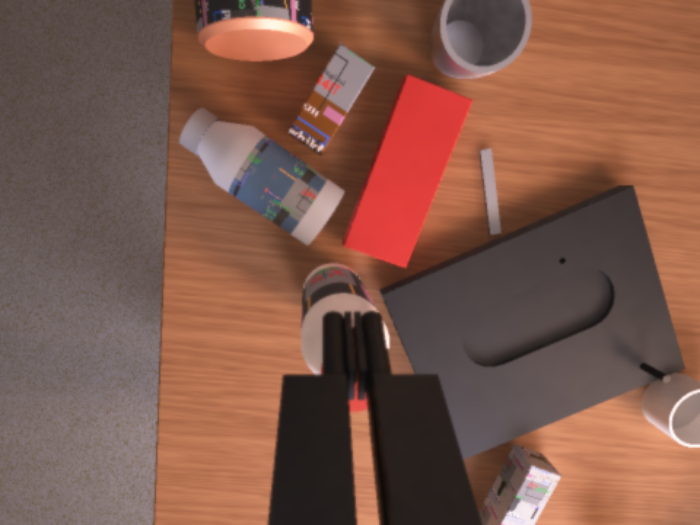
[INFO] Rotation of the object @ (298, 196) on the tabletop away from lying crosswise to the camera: 35 degrees
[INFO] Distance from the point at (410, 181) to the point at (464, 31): 11.7 centimetres
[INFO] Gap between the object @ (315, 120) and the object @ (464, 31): 4.1 centimetres
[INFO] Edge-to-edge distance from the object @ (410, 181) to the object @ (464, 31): 0.9 centimetres
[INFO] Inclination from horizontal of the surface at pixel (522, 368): 0 degrees
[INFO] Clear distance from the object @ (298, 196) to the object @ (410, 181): 1.5 centimetres
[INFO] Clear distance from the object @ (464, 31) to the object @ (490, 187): 5.4 centimetres
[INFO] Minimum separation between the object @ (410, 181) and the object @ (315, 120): 2.4 centimetres
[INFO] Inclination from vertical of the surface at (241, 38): 0 degrees
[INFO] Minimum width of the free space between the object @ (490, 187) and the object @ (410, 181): 2.5 centimetres
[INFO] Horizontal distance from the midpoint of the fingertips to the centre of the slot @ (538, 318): 18.1 centimetres
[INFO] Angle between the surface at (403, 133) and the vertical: 90 degrees
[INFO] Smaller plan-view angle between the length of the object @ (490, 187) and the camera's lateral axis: 79 degrees
